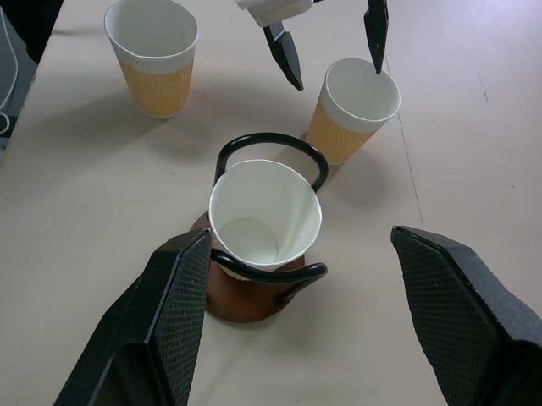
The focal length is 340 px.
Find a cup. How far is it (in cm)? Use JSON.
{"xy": [153, 34], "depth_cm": 30.9}
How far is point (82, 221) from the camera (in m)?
0.280
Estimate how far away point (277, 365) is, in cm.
26.4
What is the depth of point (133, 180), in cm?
30.6
